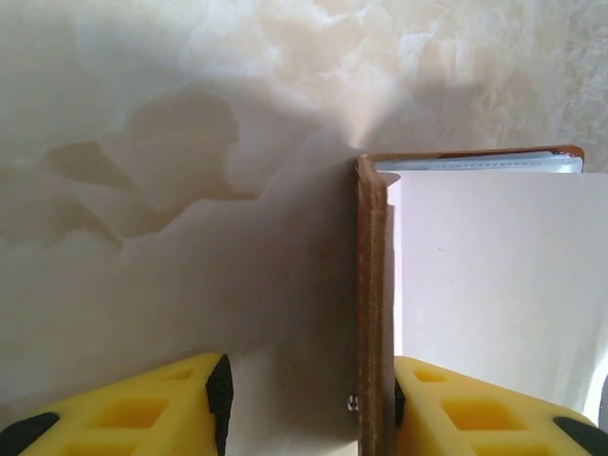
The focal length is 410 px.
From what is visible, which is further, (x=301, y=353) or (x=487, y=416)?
(x=301, y=353)

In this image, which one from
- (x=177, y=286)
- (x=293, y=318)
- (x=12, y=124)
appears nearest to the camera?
(x=12, y=124)

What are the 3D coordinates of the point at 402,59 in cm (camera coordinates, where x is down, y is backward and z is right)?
(-5.6, -13.5, 3.3)

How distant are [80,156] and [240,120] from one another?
0.036 meters

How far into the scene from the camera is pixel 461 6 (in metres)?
0.155

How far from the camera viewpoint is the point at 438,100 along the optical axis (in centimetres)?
15.4

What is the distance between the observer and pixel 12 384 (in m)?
0.071

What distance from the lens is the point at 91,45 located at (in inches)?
2.82

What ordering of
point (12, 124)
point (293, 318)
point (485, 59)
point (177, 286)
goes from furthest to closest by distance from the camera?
point (485, 59) → point (293, 318) → point (177, 286) → point (12, 124)

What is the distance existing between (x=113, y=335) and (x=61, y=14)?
60mm

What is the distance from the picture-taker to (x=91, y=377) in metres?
0.080

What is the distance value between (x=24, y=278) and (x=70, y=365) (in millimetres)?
19

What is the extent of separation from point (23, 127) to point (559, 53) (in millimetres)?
275

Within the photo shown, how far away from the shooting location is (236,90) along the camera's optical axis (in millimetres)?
93

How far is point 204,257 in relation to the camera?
3.68 inches

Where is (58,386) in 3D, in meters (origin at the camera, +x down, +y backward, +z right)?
(0.030, -0.076, -0.047)

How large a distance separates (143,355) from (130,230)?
1.09 inches

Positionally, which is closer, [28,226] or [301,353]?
[28,226]

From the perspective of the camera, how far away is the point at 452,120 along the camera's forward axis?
163 millimetres

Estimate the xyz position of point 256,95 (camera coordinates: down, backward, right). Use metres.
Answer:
(-0.032, -0.097, -0.011)

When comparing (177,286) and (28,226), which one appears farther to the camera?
(177,286)

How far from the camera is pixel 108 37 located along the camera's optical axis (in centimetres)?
7.3
